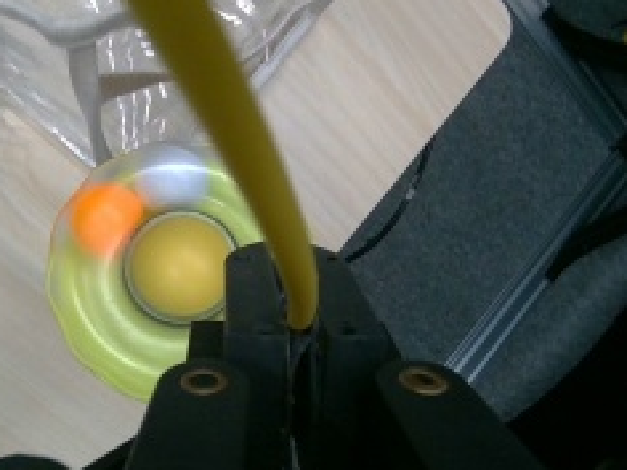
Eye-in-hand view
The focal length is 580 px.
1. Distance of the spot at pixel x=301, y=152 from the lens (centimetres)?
43.2
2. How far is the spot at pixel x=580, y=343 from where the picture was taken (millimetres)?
1412
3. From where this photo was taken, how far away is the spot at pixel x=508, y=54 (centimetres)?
132.0
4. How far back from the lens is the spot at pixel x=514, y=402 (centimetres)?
134.0
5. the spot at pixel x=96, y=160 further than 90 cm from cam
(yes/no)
no
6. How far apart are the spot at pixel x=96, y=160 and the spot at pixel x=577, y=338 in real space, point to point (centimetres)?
130.8
